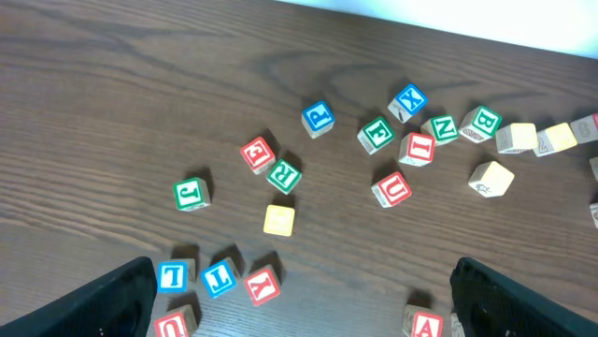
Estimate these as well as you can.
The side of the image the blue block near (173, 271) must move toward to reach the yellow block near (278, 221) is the right.
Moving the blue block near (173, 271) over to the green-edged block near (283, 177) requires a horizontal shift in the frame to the right.
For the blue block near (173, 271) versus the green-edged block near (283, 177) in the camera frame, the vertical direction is down.
